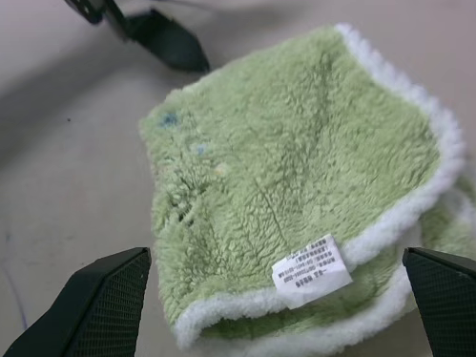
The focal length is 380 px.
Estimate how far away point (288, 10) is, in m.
0.308
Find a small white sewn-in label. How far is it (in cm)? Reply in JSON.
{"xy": [313, 274], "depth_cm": 12.4}
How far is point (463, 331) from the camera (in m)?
0.076
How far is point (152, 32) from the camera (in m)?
0.252
